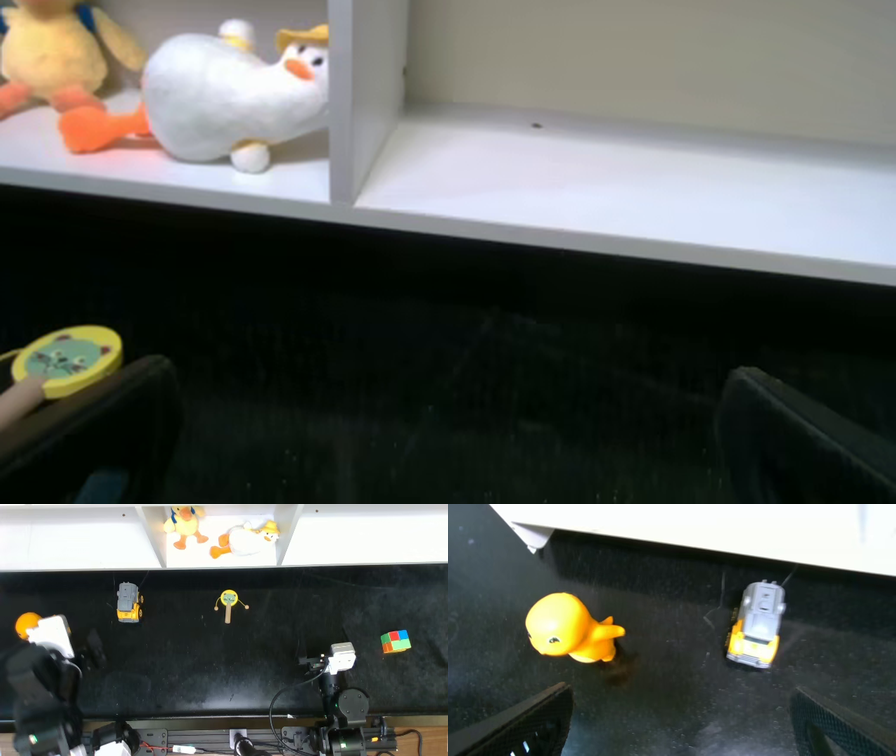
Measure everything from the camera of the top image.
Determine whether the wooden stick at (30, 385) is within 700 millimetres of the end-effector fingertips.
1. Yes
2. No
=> 1
